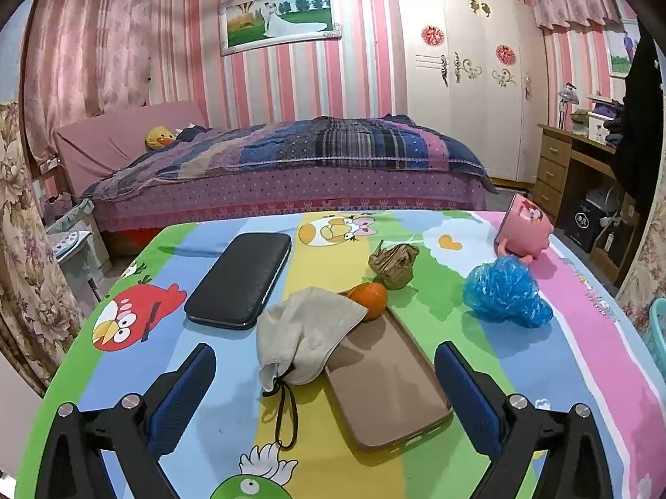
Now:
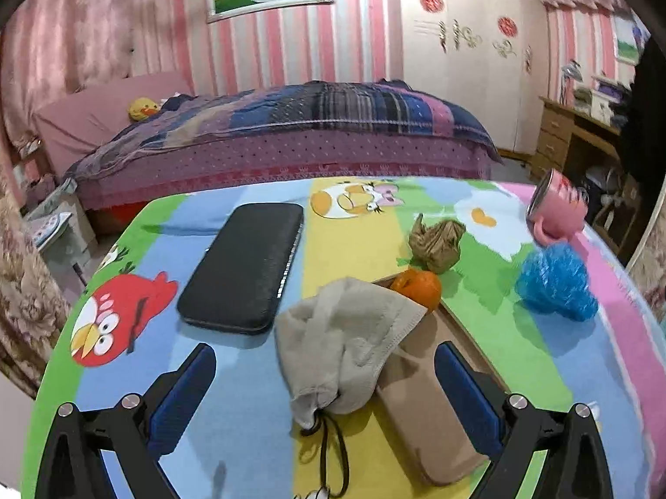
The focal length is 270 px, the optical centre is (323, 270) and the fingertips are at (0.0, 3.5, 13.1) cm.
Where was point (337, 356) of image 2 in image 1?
[294, 340]
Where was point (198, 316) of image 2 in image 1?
[201, 315]
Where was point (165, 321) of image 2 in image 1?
[174, 319]
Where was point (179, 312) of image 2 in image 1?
[186, 312]
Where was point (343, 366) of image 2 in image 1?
[299, 348]
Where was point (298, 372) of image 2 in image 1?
[266, 351]
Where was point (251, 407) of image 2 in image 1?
[232, 378]
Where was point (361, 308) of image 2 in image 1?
[318, 308]
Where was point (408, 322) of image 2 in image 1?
[353, 319]
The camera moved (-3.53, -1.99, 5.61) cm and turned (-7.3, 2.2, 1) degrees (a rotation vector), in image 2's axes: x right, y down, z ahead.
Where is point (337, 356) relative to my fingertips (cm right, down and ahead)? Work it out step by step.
Match in image 1: (294, 340)
Lens distortion: small
With the camera's turn undone = (294, 340) rotated by (7.3, -2.2, -1) degrees = (285, 305)
Shift in x = 285 − 337 = -52 px
Pixels from centre = 285 − 323 = -38 px
Depth = (focal length × move right − pixels from centre × move ahead) ÷ shift = (270 × (-3.53) − (-38) × 5.61) ÷ (-52) = (-953.1 − (-213.18)) ÷ (-52) = -739.92 ÷ (-52) = 14.2 cm
Right of the camera ≈ 0.7 cm
Down from the camera ≈ 4.7 cm
Offset = (right, down, depth) − fingertips = (0.7, 4.7, 14.2) − (0.0, 3.5, 13.1) = (0.7, 1.2, 1.1) cm
Between the fingers? maybe
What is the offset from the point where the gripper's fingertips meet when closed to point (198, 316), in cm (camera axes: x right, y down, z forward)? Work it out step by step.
Match in image 1: (201, 315)
Lens distortion: small
With the camera's turn undone = (201, 315) rotated by (7.3, -2.2, -1) degrees = (191, 283)
Shift in y = 283 − 316 = -33 px
Pixels from centre = 283 − 270 = 13 px
Depth = (focal length × move down − pixels from centre × move ahead) ÷ shift = (270 × (-1.99) − 13 × 5.61) ÷ (-33) = (-537.3 − 72.93) ÷ (-33) = -610.23 ÷ (-33) = 18.5 cm
Right of the camera ≈ -9.3 cm
Down from the camera ≈ 3.4 cm
Offset = (right, down, depth) − fingertips = (-9.3, 3.4, 18.5) − (0.0, 3.5, 13.1) = (-9.3, -0.1, 5.4) cm
Between the fingers? no
